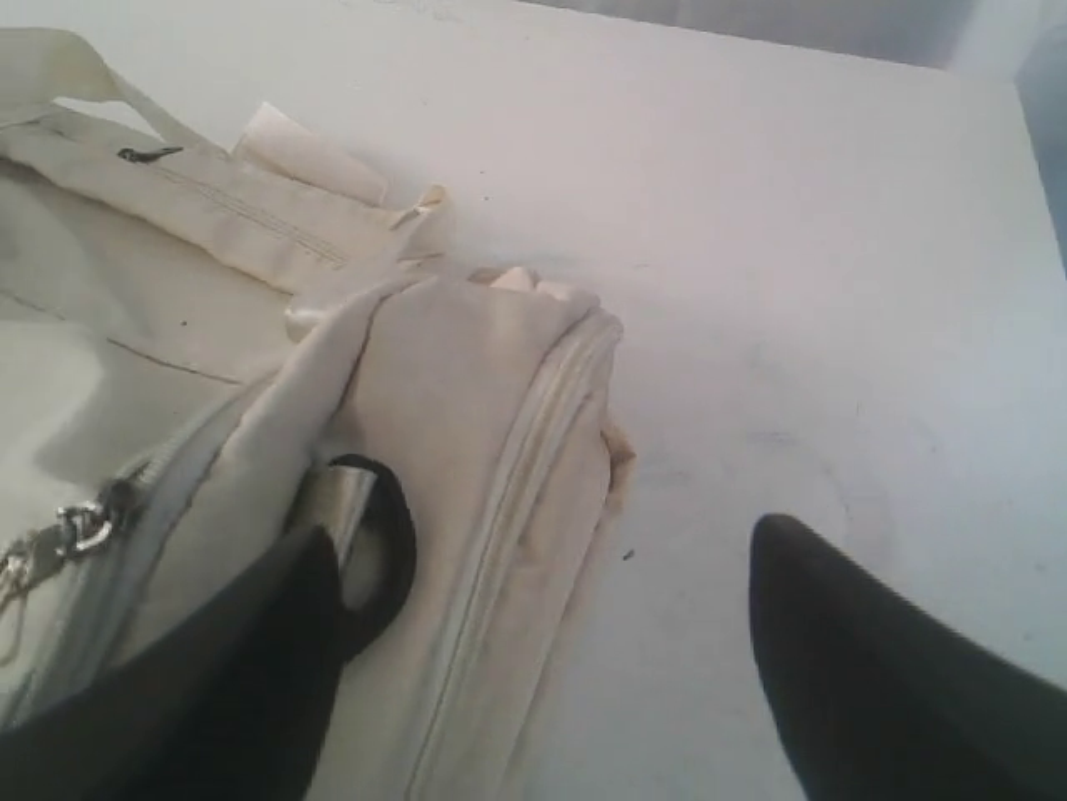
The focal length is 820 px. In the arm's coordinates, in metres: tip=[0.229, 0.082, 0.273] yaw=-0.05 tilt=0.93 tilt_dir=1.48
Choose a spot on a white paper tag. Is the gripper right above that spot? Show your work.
White paper tag: pixel (309, 151)
Where the gripper would land: (482, 794)
Offset right in the image ≈ -0.119 m
Offset up in the image ≈ 0.336 m
Image right, in the arm's axes = (cos(yaw), sin(yaw)) = (cos(-0.05), sin(-0.05)) = (0.999, -0.050)
Image up, in the arm's axes = (-sin(yaw), cos(yaw)) = (0.050, 0.999)
Move = offset right × image right + offset up × image up = -0.119 × (0.999, -0.050) + 0.336 × (0.050, 0.999) = (-0.102, 0.342) m
Target = tip + move = (0.229, 0.082) + (-0.102, 0.342) = (0.127, 0.424) m
Length of the move = √((-0.102)² + 0.342²) = 0.357 m
Lined up (within 0.02 m)? 0.357 ≥ 0.02, so no
